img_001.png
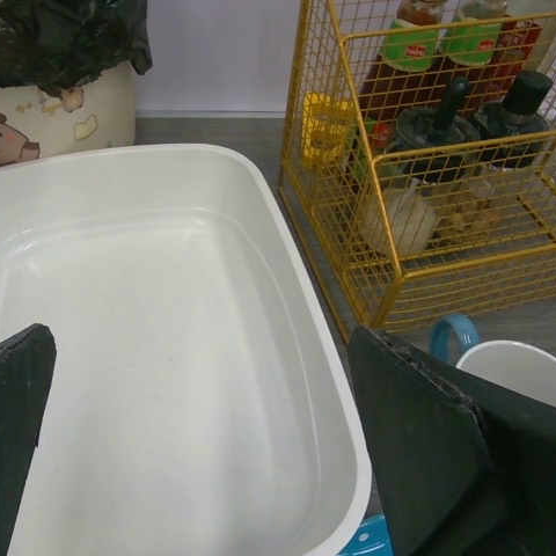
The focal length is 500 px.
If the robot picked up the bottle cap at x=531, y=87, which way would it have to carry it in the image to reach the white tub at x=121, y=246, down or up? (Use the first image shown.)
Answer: down
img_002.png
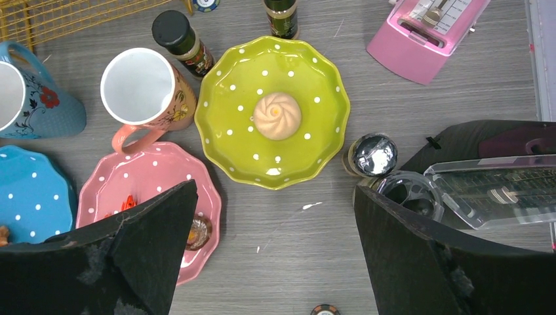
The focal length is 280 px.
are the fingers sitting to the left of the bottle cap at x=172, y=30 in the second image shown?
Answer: no
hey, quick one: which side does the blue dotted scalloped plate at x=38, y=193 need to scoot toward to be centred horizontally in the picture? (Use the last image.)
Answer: right
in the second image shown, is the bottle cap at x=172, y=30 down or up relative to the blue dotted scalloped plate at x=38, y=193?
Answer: up
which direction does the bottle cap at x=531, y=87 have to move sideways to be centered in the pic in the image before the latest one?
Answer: left
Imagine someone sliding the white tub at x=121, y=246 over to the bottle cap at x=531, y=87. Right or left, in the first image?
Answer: right
